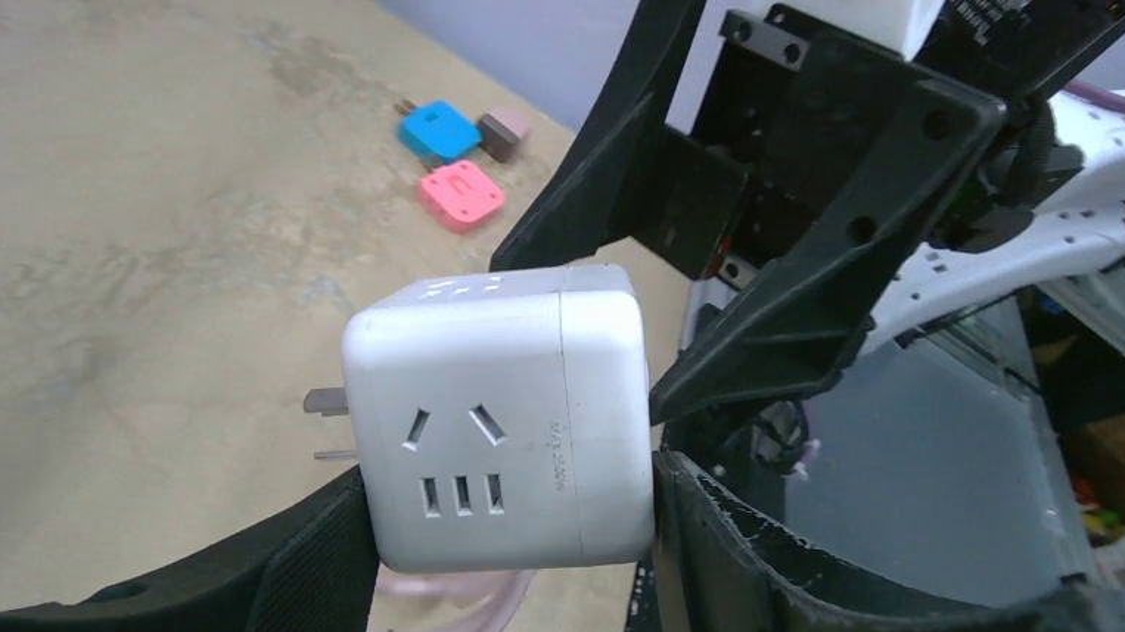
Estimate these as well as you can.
Q: How wide should I open the fingers to get around the pink plug at (457, 192) (cm)? Answer in a sentence.
A: Side to side, the width of the pink plug at (457, 192) is about 6.0 cm.
Q: For my lab report, what is the width of the blue plug at (440, 136) (cm)? Answer in a sentence.
A: Measured across, the blue plug at (440, 136) comes to 6.2 cm.
Q: Measure the pink plug at (457, 192) to the blue plug at (440, 136), straight line. I need it in cm. Answer in a sentence.
A: As the crow flies, the pink plug at (457, 192) to the blue plug at (440, 136) is 6.4 cm.
Q: What is the depth value of the pink plug at (457, 192) (cm)? Answer in a sentence.
A: The camera's distance to the pink plug at (457, 192) comes out to 52.4 cm.
Q: Range to the blue plug at (440, 136) (cm)? Answer in a sentence.
A: By my estimate, the blue plug at (440, 136) is 55.0 cm from the camera.
